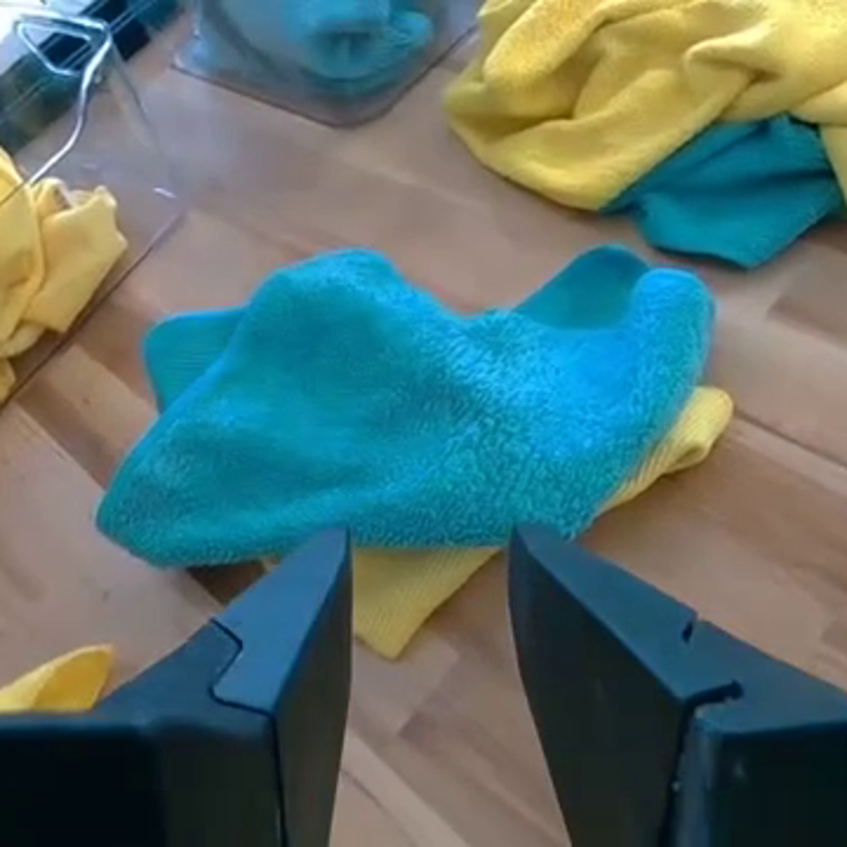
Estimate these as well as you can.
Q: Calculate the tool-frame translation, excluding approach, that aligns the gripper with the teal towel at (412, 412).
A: Right 4 millimetres, down 35 millimetres
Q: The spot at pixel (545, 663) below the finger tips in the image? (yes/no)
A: Yes
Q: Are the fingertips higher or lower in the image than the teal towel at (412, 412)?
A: Lower
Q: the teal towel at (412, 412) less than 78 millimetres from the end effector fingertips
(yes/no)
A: No
